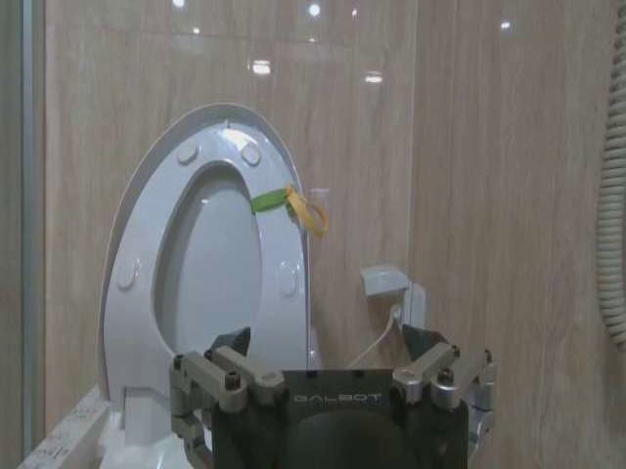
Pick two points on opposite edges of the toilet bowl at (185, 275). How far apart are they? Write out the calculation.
Real size ~ 38.1 cm
Opposite edges: (103, 278), (307, 272)
Size in pixels = sqrt((307 - 103)**2 + (278 - 272)**2) = 204 px
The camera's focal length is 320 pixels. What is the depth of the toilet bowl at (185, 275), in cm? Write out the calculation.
Depth = focal length * real size / size in pixels = 320 * 38.1 / 204 = 59.8 cm
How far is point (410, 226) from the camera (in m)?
0.898
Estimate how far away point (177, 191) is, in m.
0.623
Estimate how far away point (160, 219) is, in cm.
60.9
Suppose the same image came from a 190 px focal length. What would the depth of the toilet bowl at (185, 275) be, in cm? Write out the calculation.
Depth = focal length * real size / size in pixels = 190 * 38.1 / 204 = 35.5 cm
